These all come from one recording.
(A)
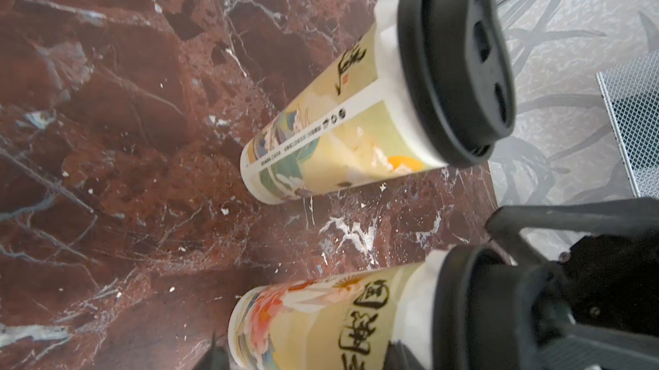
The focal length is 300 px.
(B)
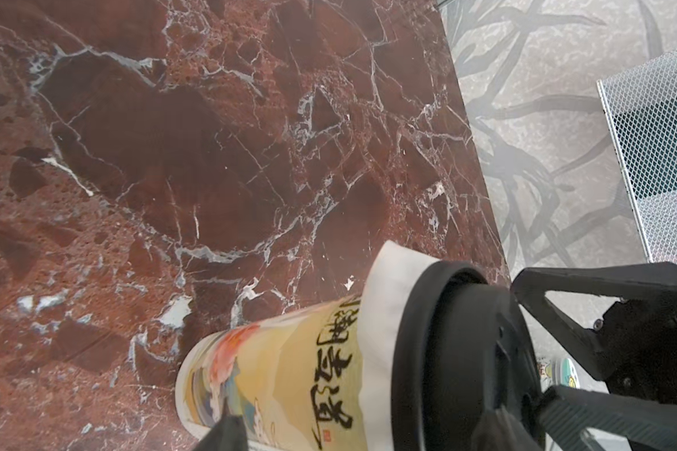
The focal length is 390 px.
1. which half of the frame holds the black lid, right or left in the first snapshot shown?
Right.
